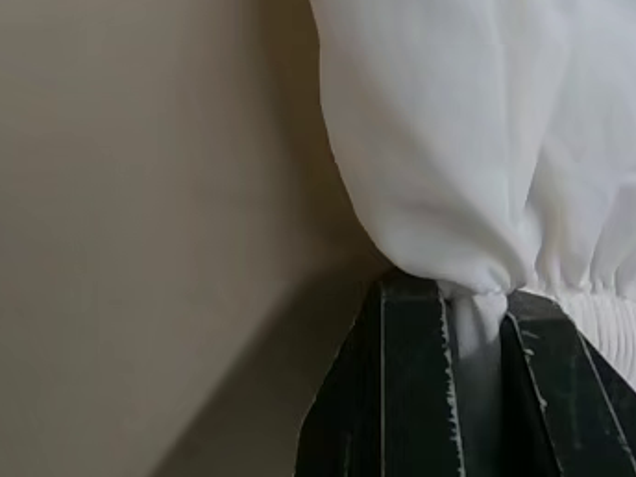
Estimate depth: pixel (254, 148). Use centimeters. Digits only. 8.4
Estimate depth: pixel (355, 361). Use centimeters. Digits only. 7.0
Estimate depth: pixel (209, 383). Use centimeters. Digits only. 8.3
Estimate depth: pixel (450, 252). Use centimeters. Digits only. 7.6
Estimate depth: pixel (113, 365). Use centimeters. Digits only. 7.6
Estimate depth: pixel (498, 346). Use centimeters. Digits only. 7.4
